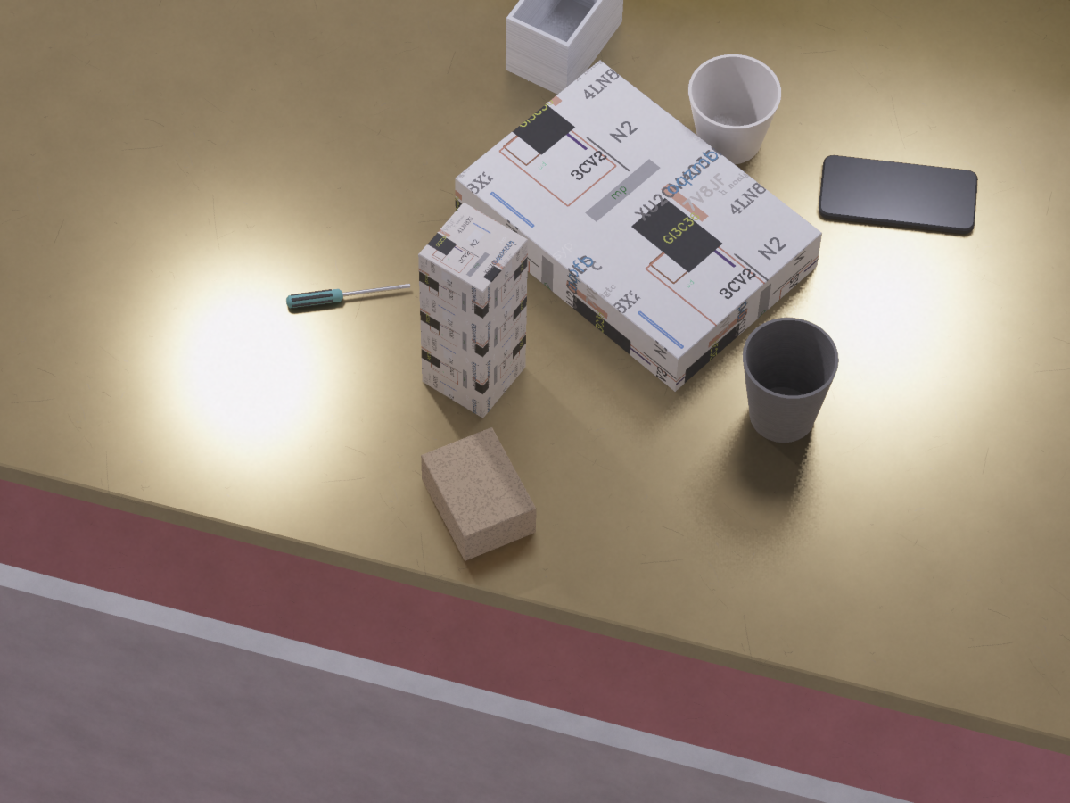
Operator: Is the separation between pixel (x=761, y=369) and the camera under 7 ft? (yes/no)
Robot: no
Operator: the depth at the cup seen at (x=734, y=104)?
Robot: about 10.6 ft
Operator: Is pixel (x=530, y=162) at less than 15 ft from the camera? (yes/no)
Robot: yes
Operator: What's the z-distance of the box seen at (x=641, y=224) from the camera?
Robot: about 10.1 ft
